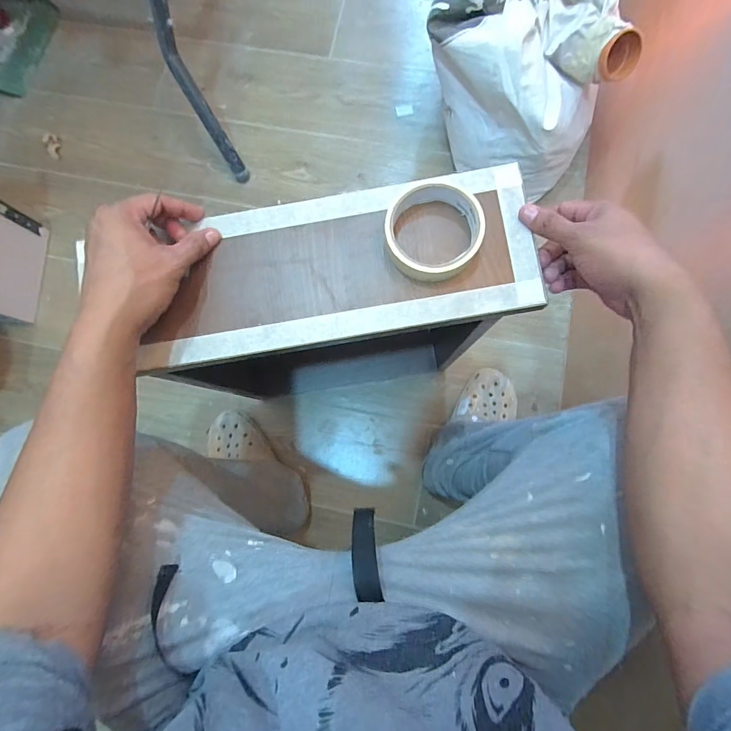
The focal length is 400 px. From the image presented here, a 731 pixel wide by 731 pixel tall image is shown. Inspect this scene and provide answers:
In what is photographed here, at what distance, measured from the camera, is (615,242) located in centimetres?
32.0

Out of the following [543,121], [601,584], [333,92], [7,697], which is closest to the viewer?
[7,697]

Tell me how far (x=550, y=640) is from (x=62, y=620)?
38.1 cm

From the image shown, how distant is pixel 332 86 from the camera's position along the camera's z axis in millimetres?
934

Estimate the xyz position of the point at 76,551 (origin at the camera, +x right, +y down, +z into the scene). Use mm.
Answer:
(-205, 131, 280)

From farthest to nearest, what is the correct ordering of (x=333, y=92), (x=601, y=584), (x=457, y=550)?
(x=333, y=92)
(x=457, y=550)
(x=601, y=584)

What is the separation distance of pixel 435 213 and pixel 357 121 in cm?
67.9

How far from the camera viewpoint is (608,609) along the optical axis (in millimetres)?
328

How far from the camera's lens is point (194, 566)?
0.383 meters

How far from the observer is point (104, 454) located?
30.0cm

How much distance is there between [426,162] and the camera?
35.56 inches

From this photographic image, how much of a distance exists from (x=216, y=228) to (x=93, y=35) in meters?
1.035

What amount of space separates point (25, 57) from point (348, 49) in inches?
32.34

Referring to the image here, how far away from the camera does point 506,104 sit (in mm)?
674

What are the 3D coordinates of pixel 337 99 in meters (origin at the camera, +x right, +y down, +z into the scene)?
(-0.066, -0.621, 0.926)

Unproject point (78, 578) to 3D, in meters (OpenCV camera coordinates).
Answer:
(-0.203, 0.151, 0.280)

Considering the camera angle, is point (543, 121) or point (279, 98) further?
point (279, 98)

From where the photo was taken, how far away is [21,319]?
86.5 cm

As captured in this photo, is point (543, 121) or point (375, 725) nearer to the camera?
point (375, 725)

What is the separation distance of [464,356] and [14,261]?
975 mm

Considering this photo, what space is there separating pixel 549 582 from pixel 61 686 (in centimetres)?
35.7

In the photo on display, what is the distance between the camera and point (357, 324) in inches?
14.79

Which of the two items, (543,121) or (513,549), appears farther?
(543,121)
